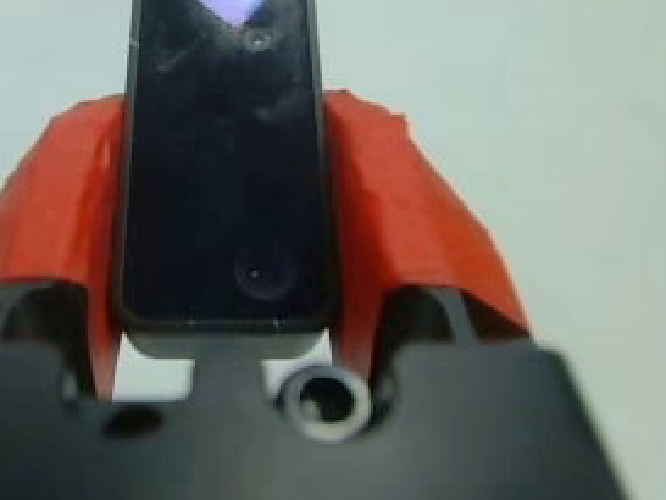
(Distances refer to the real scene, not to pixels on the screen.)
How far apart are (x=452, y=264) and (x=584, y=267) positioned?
27.1 centimetres

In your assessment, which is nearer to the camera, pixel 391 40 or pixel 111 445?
pixel 111 445

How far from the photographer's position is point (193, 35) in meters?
0.108

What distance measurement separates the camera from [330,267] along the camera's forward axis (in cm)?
9.9

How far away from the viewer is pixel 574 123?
40.1 centimetres

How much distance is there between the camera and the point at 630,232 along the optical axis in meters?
0.358

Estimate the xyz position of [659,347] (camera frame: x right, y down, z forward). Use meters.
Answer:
(0.128, 0.038, 0.320)

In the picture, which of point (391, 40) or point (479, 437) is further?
point (391, 40)

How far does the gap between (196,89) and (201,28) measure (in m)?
0.011

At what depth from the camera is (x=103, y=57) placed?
0.335m

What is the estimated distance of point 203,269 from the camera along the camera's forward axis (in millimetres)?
96

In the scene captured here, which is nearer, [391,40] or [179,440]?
[179,440]

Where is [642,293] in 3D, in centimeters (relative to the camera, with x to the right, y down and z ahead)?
(12.9, 1.7, 33.6)

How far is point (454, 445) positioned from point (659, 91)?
1.429 ft

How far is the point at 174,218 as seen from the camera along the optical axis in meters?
0.098

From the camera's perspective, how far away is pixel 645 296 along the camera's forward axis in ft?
1.098

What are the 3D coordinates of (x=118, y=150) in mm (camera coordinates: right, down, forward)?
(-31, -14, 102)

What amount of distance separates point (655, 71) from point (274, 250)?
0.418 meters

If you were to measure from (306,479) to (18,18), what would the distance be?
0.347m

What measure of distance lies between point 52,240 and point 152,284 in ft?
0.062

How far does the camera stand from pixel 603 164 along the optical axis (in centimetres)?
38.5
